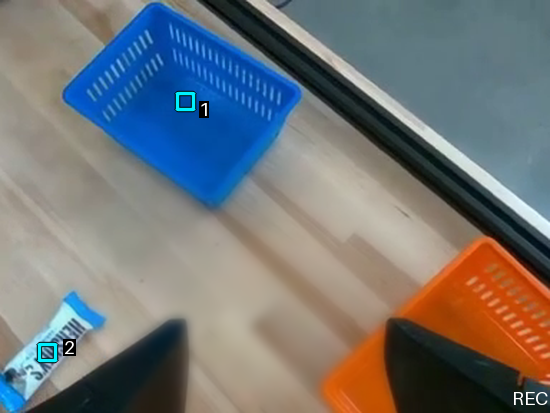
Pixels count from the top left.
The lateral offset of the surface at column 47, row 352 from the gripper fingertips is 16 centimetres to the left.
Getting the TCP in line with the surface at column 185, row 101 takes 7 centimetres to the left and 4 centimetres up.
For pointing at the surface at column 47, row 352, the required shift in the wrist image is down.
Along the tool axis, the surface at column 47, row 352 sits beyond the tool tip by 20 centimetres.
